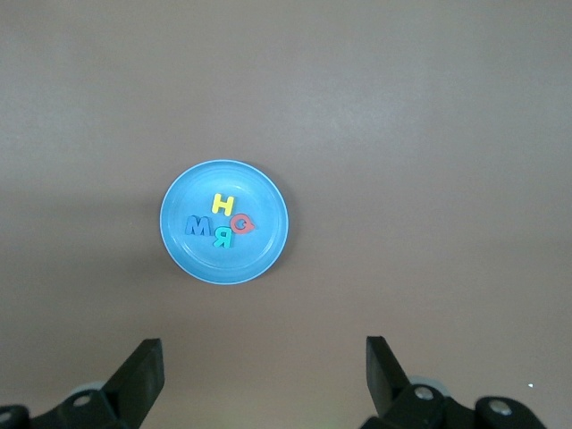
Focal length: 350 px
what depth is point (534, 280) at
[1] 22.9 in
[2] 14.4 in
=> 1
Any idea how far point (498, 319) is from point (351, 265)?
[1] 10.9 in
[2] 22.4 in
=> 1
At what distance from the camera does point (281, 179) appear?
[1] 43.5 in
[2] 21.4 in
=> 2
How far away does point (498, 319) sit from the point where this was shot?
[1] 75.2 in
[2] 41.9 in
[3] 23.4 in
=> 3
